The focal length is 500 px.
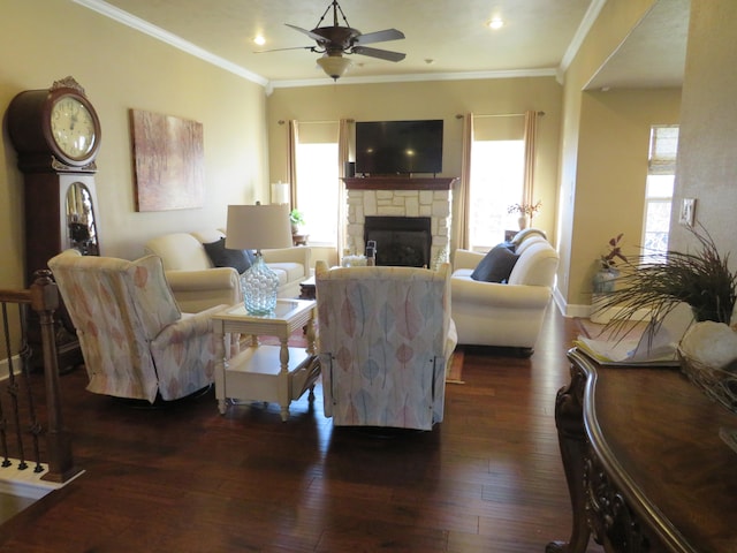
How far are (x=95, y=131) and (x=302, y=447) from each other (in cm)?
308

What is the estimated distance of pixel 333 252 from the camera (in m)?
7.82

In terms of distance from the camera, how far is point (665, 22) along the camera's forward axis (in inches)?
124

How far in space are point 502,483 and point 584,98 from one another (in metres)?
4.34

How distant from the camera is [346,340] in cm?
262

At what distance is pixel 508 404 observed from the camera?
334 cm

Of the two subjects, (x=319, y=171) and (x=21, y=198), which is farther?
(x=319, y=171)

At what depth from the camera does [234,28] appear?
16.9 feet

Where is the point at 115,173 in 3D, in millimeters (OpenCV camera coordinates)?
(-2383, -972, 4734)

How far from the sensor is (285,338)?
297 cm

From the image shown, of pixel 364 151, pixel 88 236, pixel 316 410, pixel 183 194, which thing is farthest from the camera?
pixel 364 151

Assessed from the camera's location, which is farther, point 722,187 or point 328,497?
point 328,497

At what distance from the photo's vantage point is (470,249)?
23.9 feet

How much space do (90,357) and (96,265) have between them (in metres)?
0.72

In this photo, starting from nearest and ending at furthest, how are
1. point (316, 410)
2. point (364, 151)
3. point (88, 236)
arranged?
1. point (316, 410)
2. point (88, 236)
3. point (364, 151)

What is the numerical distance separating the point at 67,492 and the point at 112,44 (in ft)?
13.2

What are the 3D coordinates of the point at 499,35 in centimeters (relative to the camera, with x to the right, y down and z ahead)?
(139, -257, 535)

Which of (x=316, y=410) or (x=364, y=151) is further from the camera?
(x=364, y=151)

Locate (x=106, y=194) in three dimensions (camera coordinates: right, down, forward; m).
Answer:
(-2.41, -0.76, 4.62)

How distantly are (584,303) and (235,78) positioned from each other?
17.5 ft

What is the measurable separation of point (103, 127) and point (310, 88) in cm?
372

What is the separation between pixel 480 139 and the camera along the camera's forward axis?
23.4 feet

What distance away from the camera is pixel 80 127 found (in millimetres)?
3932
